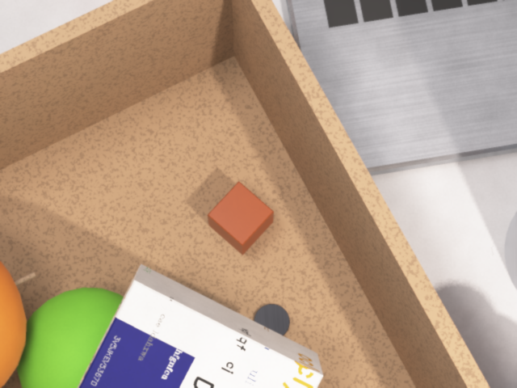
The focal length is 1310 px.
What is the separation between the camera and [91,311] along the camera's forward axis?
0.601 m

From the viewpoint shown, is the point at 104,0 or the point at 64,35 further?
the point at 104,0

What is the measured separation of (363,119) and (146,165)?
0.117 meters

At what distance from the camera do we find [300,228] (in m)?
0.680

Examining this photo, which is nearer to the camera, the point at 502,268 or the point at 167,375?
the point at 167,375

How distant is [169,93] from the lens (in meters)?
0.698

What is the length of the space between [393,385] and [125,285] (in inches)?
5.74

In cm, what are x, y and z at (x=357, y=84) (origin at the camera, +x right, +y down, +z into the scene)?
(5.2, -5.8, 69.1)

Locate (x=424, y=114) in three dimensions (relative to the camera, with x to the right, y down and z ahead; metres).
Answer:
(0.087, -0.042, 0.687)

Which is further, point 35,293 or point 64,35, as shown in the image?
point 35,293

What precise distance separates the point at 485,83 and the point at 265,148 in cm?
12.1

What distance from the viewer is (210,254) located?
0.676 meters

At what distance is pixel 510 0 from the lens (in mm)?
703

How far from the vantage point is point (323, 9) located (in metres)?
0.701

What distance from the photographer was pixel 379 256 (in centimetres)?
58.8

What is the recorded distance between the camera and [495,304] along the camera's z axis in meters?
0.673

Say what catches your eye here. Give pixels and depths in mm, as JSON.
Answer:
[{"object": "cube", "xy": [241, 217], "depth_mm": 657}]

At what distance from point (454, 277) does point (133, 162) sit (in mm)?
178
